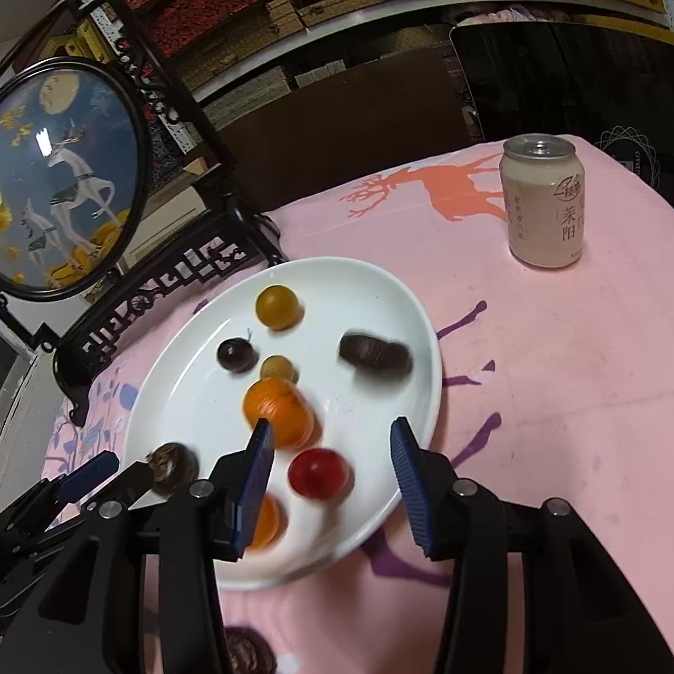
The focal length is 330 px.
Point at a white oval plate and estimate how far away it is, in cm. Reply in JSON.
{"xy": [188, 399], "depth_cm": 26.8}
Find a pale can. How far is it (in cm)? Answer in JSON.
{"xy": [543, 174], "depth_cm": 15.2}
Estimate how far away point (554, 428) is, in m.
0.141
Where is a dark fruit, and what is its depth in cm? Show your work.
Location: (235, 353)
Edges: (225, 340), (247, 370)
Size in pixels = √((247 - 225)² + (370 - 340)²) = 37 px
True size ≈ 3.0 cm
Distance = focal length · true size / size in pixels = 330 · 3.0 / 37 = 26.8 cm
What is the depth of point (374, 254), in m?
0.296
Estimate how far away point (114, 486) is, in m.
0.134
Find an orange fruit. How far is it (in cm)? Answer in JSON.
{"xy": [273, 399], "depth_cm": 17.3}
